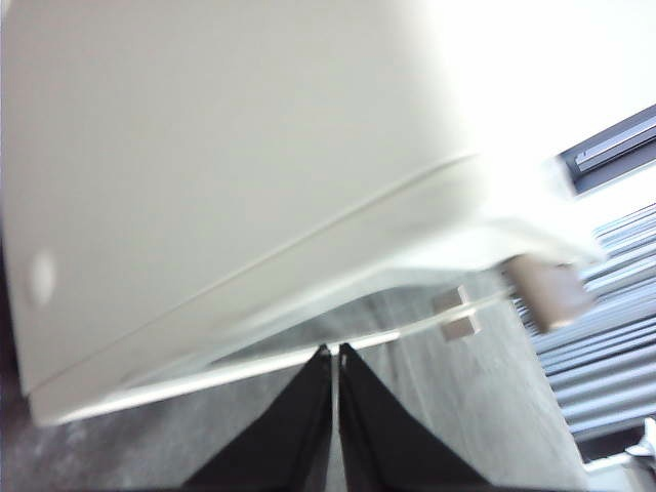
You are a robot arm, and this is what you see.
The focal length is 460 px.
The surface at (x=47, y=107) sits 16.7 centimetres from the camera.
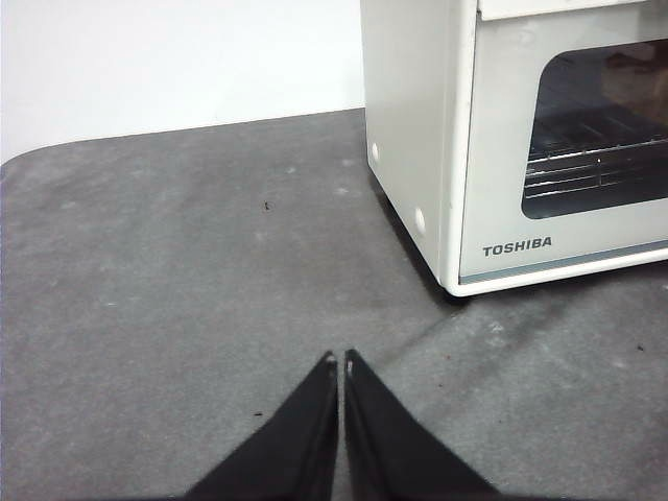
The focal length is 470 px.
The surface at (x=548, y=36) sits 20.7 centimetres from the camera.
